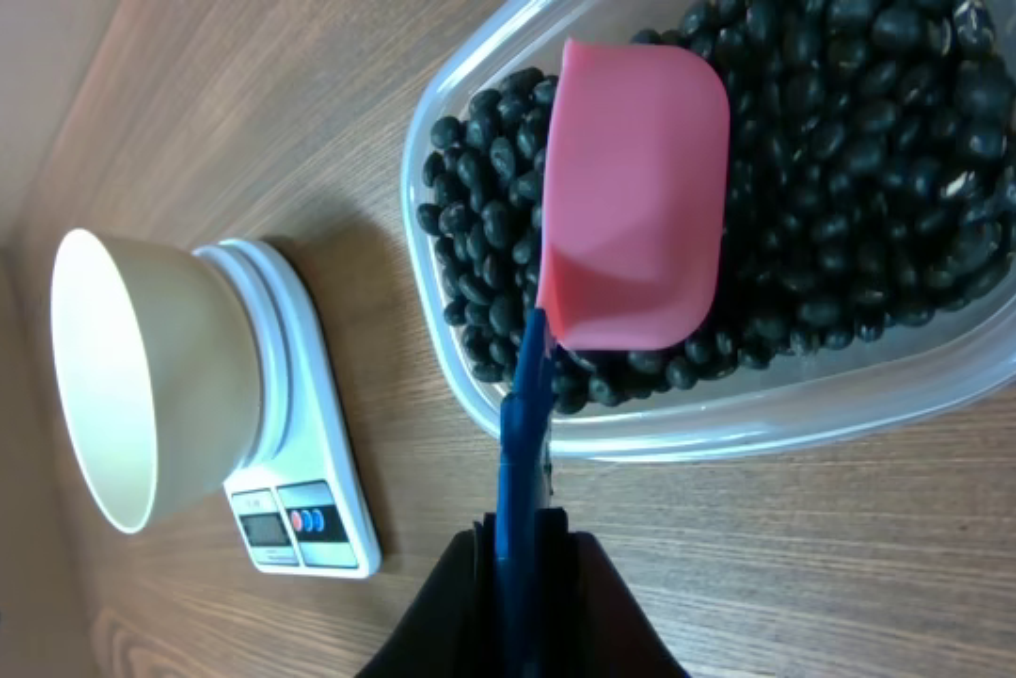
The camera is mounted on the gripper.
Tell me if the pink scoop seen at 640,115 would slide into a 8 cm opening without touching the sides. Yes or no? yes
Could you estimate how far the pink scoop seen at 640,115 is from the camera in cm? 13.0
wondering how long the pink scoop seen at 640,115 is
[cm] 6.7
